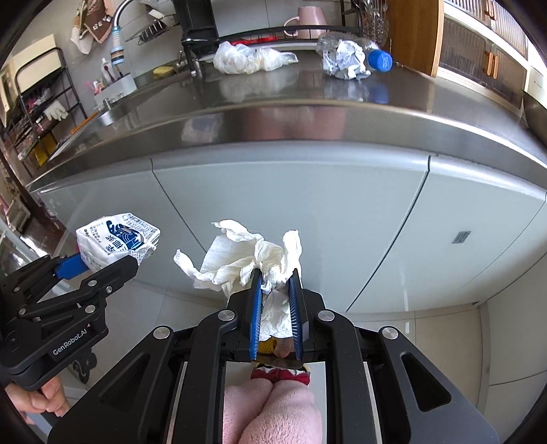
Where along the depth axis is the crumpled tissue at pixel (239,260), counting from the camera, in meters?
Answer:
0.125 m
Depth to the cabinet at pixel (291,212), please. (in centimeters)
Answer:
29.3 cm
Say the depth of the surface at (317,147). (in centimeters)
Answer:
20.0 cm
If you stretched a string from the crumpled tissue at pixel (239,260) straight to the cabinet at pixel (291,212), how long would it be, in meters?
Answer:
0.178 m
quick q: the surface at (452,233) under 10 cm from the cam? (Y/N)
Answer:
N
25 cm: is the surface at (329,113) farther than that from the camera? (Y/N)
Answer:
N
